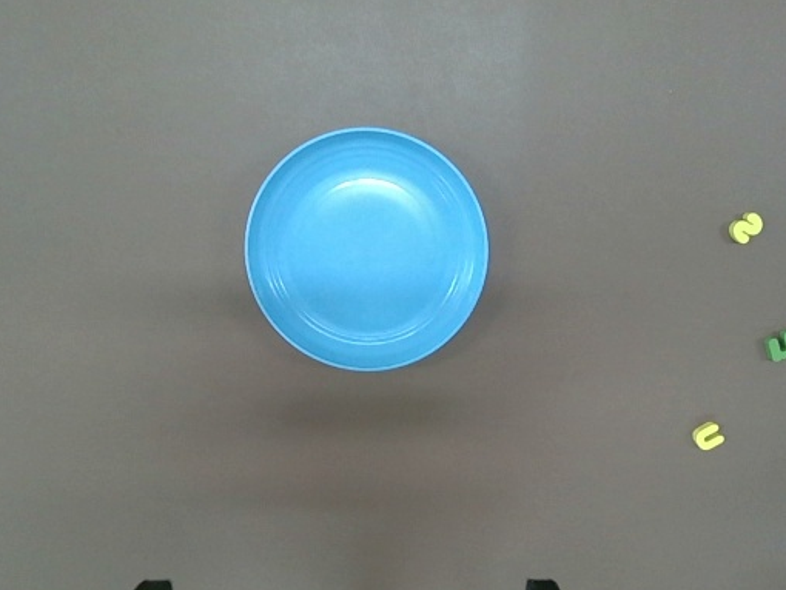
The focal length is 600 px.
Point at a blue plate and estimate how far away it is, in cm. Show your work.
Pixel: (369, 228)
Edge pixels: (245, 249), (487, 249)
Size in the image = 487 - 245 = 242 px
True size ≈ 19.7 cm
Depth = focal length × true size / size in the image = 600 × 19.7 / 242 = 48.8 cm
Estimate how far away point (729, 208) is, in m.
0.502
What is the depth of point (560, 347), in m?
0.539
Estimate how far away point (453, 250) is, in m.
0.499
